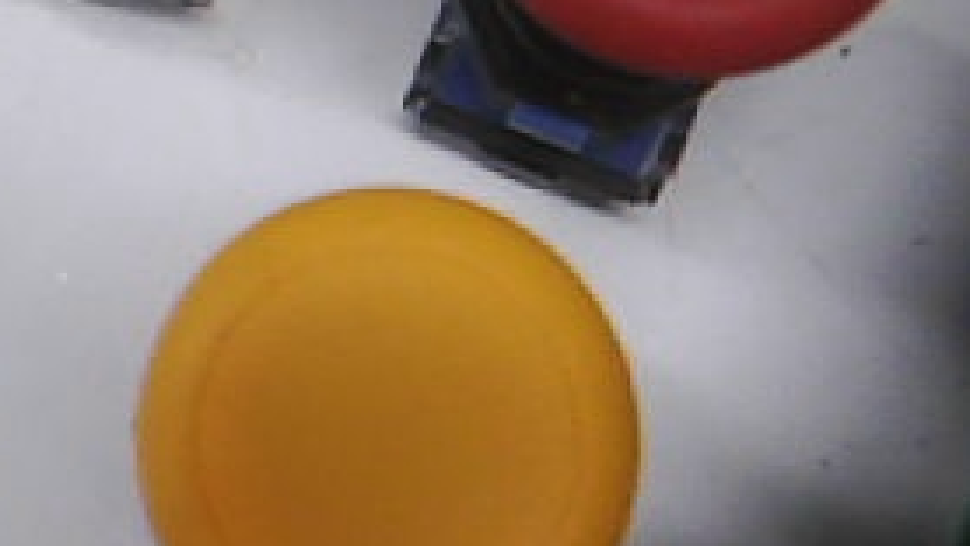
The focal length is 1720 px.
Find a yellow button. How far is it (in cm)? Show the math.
Pixel: (390, 456)
Edges: (138, 442), (635, 442)
Apparent size = 635 - 138 = 497 px
Physical size ≈ 3.8 cm
Distance = focal length * physical size / apparent size = 1720 * 3.8 / 497 = 13.2 cm
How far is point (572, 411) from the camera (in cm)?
13.0
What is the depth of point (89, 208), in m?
0.21
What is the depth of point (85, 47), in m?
0.21
